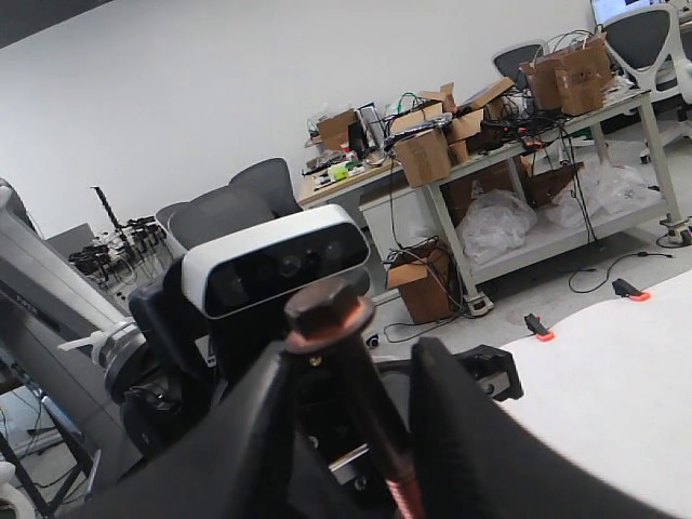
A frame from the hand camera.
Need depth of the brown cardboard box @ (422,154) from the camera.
211.4 centimetres.
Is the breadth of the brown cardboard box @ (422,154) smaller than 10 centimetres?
No.
